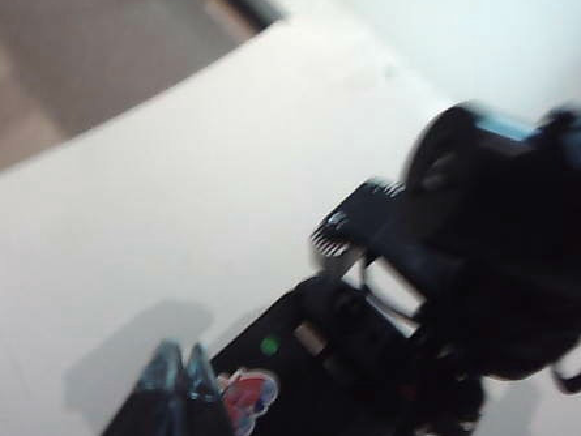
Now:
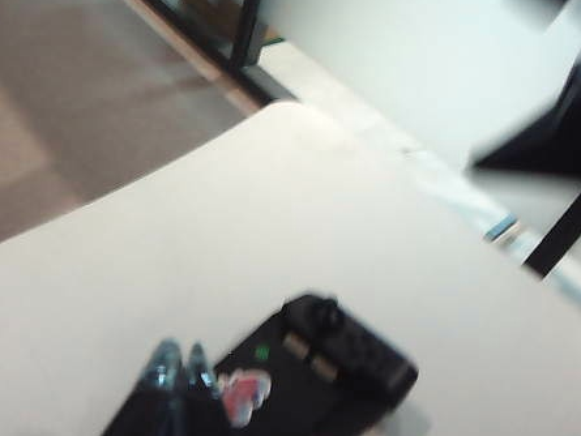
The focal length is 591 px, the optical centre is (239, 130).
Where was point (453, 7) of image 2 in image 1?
out of view
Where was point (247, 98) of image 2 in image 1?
[227, 10]
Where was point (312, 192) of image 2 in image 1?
[320, 139]
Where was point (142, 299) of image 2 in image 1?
[124, 274]
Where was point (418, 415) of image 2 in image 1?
hidden
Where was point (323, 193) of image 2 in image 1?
[332, 141]
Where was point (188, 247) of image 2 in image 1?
[178, 207]
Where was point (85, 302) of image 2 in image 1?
[54, 278]
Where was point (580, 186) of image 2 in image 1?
on the gripper
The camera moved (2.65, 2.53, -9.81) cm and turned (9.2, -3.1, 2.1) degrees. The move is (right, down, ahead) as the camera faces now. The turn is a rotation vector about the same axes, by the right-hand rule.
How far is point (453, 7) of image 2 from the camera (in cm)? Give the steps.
In image 1: out of view, so can't triangulate
Depth by eye ≈ 133.0 cm
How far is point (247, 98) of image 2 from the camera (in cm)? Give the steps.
In image 1: (227, 10)
Lens distortion: small
Without the rotation = (227, 10) rotated by (-9.2, 3.1, -2.1) degrees = (256, 106)
Disparity in x = 256 - 247 = 9 px, too small to triangulate
Depth by eye ≈ 202.4 cm
